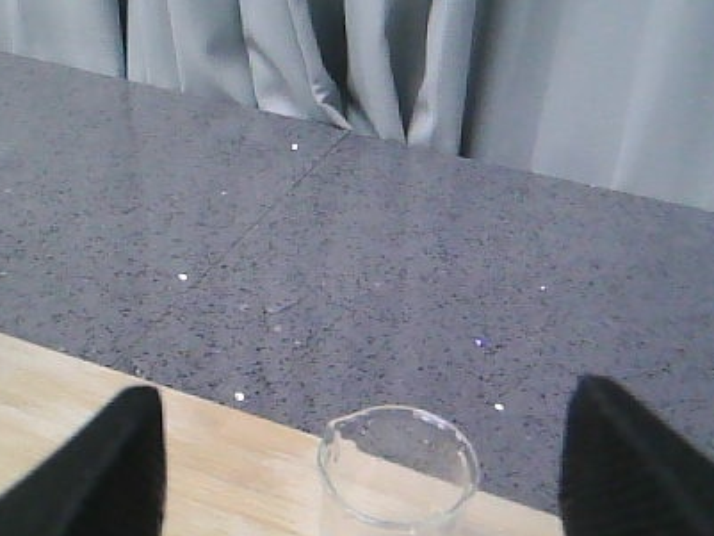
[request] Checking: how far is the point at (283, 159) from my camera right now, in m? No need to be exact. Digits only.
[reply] 0.61
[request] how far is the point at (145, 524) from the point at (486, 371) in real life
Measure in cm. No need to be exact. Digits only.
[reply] 34
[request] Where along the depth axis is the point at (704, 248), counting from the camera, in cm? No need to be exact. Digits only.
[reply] 54
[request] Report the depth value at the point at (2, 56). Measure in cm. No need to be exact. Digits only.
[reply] 74
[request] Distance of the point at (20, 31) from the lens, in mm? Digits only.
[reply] 736
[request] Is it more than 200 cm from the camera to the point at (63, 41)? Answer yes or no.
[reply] no
